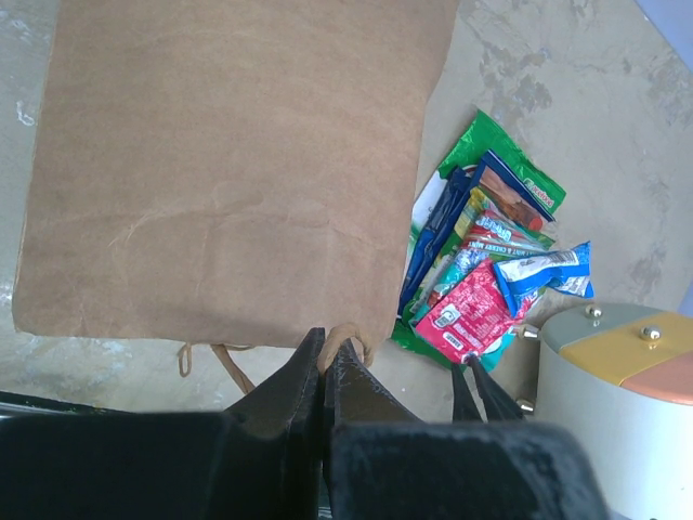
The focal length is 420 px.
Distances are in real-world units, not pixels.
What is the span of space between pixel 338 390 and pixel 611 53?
673 millimetres

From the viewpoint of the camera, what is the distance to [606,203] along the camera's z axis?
631 millimetres

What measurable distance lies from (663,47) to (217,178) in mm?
687

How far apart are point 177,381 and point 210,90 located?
0.967ft

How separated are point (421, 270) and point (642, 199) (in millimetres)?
444

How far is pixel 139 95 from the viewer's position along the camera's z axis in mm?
261

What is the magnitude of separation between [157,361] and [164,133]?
0.25m

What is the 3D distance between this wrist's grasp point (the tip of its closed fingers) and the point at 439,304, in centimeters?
30.1

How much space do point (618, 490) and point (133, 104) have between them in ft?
1.99

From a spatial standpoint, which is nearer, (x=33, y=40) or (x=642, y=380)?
(x=33, y=40)

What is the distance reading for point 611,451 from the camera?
47.2 centimetres

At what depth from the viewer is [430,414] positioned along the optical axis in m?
0.58

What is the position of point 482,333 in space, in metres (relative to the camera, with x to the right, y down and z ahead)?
(0.139, 0.074, 0.450)

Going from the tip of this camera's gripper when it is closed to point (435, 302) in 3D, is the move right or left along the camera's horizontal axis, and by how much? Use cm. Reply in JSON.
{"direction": "right", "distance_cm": 9.5}

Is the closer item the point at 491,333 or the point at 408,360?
the point at 491,333

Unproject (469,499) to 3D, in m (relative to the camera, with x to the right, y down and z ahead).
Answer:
(0.008, 0.016, 0.029)

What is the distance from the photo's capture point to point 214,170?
0.864 feet

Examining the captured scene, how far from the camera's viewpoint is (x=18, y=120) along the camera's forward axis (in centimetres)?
32.7

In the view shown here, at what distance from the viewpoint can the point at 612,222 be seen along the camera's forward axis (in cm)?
64.7

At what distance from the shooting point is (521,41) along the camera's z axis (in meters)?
0.50

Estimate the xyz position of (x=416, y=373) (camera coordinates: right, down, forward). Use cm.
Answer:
(8.5, 14.4, 55.3)

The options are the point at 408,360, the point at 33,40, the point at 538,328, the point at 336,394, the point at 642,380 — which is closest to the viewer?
the point at 336,394

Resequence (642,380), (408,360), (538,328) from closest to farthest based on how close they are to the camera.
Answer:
(642,380), (408,360), (538,328)

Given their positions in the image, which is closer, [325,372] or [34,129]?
[325,372]

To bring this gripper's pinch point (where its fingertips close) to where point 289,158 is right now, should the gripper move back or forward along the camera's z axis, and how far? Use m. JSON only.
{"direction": "forward", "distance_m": 0.127}

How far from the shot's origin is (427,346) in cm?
50.8

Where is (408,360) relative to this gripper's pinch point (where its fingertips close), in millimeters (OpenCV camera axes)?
(81, 99, 394)
